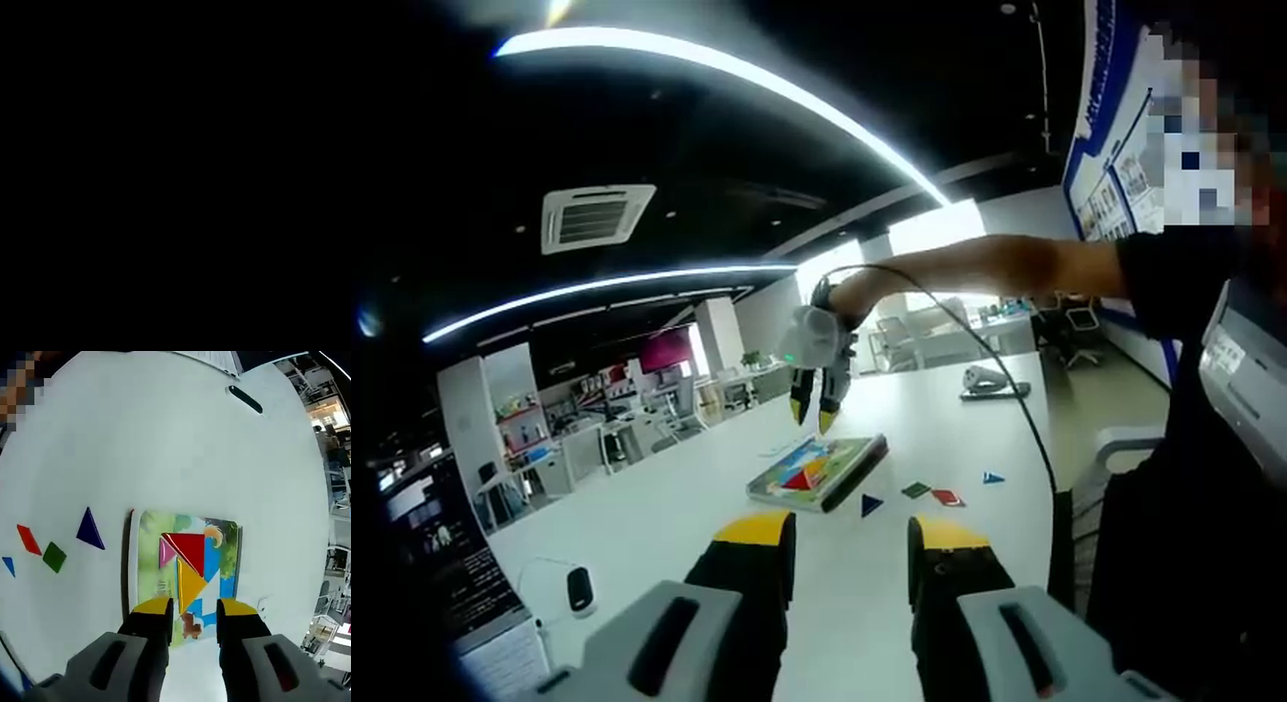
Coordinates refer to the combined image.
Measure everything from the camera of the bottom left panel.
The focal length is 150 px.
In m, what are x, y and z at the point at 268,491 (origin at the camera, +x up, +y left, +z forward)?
(0.081, -0.211, 0.302)

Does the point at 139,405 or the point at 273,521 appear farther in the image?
the point at 273,521

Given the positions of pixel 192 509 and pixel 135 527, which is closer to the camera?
pixel 135 527

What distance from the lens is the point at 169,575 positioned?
0.191 meters

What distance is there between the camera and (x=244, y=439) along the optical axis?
279mm

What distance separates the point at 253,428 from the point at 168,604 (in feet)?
1.339

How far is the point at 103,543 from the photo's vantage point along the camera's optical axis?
185mm

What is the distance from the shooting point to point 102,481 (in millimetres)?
185

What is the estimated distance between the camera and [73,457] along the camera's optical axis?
0.167 m

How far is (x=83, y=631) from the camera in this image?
6.46 inches

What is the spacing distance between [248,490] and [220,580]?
0.182m

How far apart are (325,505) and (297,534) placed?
0.455 m

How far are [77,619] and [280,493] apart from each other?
0.494 meters

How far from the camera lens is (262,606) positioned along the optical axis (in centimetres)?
29.2

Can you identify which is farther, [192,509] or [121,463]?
[192,509]

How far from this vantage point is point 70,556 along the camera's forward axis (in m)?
0.168

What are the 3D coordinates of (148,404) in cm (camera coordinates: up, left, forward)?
(20.9, 5.3, 20.2)
